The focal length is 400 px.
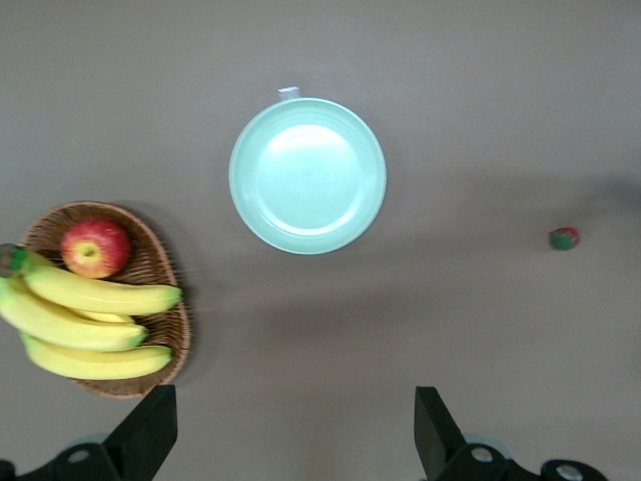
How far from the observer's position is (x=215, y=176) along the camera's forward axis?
538mm

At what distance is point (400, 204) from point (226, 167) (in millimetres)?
237

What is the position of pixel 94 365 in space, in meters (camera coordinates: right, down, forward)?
(-0.293, 0.162, 0.519)

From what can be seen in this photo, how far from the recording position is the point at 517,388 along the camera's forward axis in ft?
1.924

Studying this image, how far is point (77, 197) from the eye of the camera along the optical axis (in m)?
0.546

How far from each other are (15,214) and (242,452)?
1.551 feet

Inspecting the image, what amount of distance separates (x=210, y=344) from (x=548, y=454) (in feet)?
1.757

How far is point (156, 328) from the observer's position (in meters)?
0.570

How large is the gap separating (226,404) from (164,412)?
50.2 cm

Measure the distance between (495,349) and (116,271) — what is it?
534mm

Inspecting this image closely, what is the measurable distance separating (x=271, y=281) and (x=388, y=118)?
27.0cm

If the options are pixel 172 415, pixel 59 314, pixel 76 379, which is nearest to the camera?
pixel 172 415

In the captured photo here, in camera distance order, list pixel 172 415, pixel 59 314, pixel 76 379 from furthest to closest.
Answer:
1. pixel 76 379
2. pixel 59 314
3. pixel 172 415

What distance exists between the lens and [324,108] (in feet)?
1.670

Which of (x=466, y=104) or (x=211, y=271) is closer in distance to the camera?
(x=466, y=104)

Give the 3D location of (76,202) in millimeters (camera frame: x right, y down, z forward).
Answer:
(-316, -49, 520)

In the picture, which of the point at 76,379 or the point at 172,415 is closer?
the point at 172,415

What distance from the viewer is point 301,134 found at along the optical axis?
0.522 metres

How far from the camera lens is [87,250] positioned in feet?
1.622

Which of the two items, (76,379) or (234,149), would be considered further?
(76,379)

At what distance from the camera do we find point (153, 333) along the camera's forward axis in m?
0.572

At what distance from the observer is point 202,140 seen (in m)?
0.529

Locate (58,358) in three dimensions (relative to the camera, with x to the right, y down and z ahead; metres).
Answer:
(-0.334, 0.151, 0.512)
